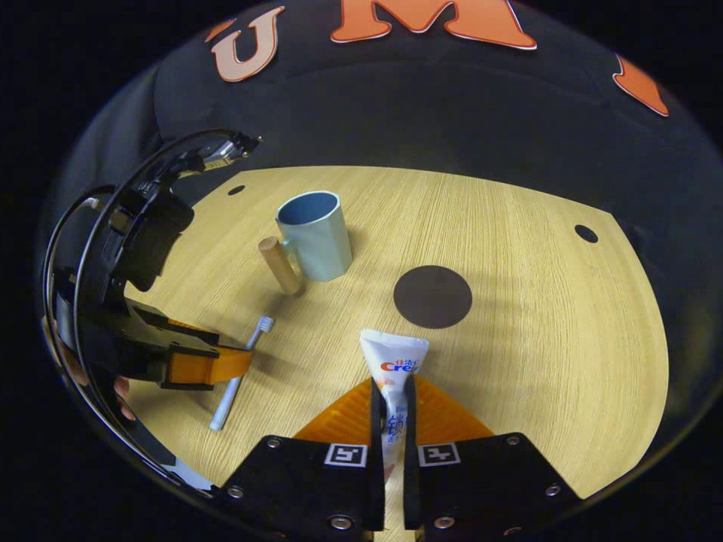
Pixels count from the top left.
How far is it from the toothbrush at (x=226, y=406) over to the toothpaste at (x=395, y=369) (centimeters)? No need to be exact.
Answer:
19
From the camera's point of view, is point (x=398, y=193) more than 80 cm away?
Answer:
no
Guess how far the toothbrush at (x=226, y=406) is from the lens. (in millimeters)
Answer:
175
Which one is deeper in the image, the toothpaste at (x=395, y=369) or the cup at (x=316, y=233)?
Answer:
cup
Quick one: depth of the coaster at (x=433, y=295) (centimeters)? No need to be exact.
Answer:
24
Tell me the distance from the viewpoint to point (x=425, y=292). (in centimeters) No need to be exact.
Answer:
24
